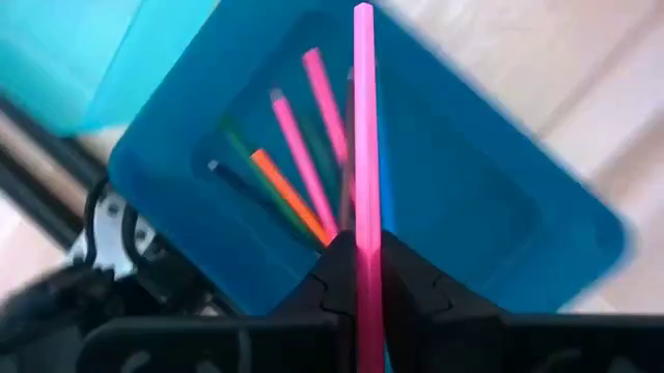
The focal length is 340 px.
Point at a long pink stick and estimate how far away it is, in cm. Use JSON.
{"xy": [314, 66], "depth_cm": 24.9}
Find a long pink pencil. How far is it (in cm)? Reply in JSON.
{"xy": [280, 103], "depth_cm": 25.7}
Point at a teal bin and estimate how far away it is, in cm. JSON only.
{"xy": [90, 52], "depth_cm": 28.0}
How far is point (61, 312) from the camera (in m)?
0.147
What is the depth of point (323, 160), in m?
0.257
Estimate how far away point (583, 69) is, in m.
0.221
